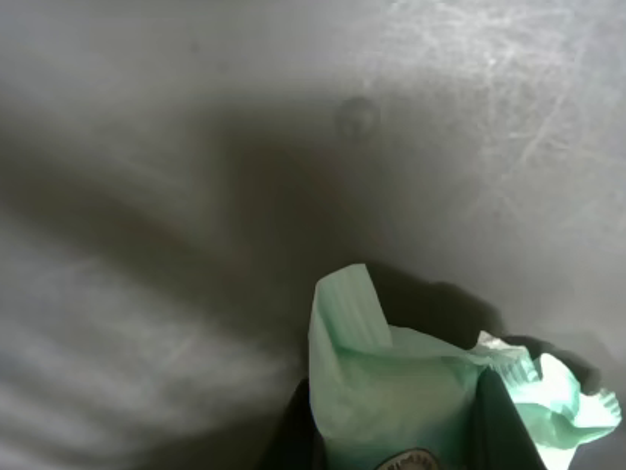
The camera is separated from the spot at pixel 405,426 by 6.8cm.
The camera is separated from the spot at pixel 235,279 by 9.2cm.
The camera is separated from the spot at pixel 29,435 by 11.2cm.
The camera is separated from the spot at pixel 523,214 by 8.3cm.
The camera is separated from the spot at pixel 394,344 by 8.6cm.
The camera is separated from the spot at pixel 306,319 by 9.5cm.
